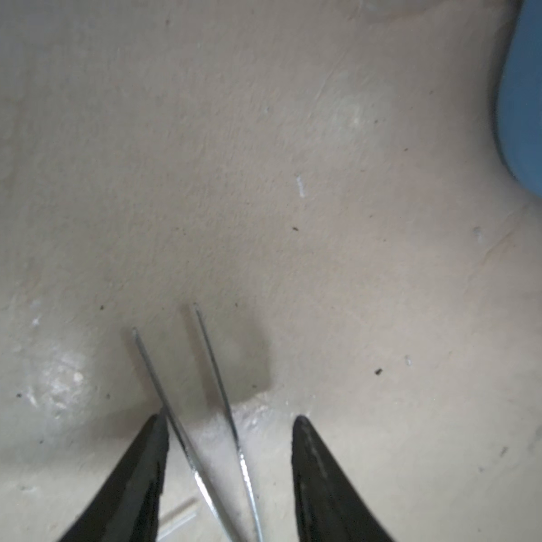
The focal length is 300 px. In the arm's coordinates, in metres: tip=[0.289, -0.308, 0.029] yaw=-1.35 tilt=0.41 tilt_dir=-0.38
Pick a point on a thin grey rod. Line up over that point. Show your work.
Thin grey rod: pixel (245, 473)
Spot straight below the gripper: (218, 413)
Error right in the picture ≈ 0.011 m
Error up in the picture ≈ -0.025 m
Picture right, in the arm's axes = (cos(yaw), sin(yaw)) = (cos(-1.35), sin(-1.35)) = (0.219, -0.976)
Picture up, in the arm's axes = (-sin(yaw), cos(yaw)) = (0.976, 0.219)
Move = error right × picture right + error up × picture up = 0.011 × (0.219, -0.976) + (-0.025) × (0.976, 0.219) = (-0.022, -0.016) m
New position = tip + move = (0.289, -0.308) + (-0.022, -0.016) = (0.267, -0.324) m
Distance to move = √((-0.022)² + (-0.016)²) = 0.027 m
Lined up before the move (within 0.02 m)? 0.027 ≥ 0.02, so no
